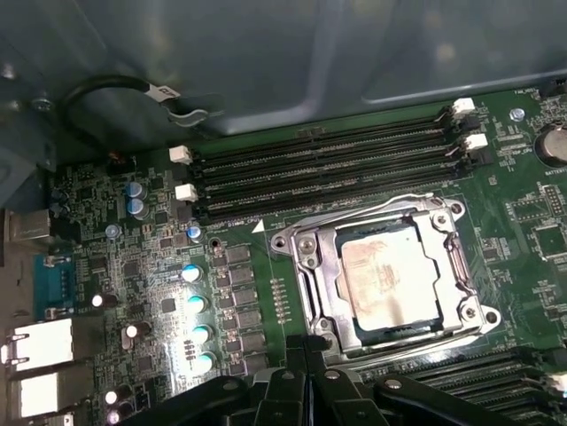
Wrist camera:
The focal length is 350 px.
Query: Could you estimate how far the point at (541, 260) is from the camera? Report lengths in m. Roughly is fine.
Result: 0.18m.
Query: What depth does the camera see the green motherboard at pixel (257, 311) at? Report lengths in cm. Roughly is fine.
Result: 16cm.
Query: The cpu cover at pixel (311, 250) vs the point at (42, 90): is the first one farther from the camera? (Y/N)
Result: Y.
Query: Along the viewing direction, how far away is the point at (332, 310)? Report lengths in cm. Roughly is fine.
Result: 16cm.
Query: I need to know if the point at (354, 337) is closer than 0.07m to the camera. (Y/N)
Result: N.
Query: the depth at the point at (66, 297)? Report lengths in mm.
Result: 165mm.
